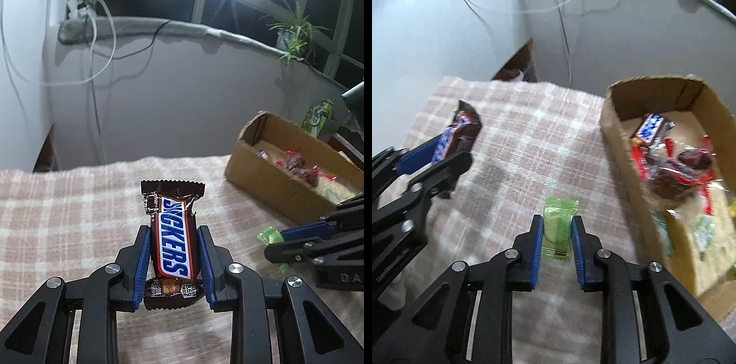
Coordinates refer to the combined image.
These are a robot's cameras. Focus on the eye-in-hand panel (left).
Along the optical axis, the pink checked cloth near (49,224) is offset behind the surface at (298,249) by 1.0 in.
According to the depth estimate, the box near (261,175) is 8.5 in from the camera.
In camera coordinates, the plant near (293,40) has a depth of 18.7 in.
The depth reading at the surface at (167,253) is 4.1 in.
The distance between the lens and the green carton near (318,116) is 30.0 in.
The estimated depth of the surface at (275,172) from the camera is 7.9 in.
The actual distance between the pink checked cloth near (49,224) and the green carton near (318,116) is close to 41.9 in.
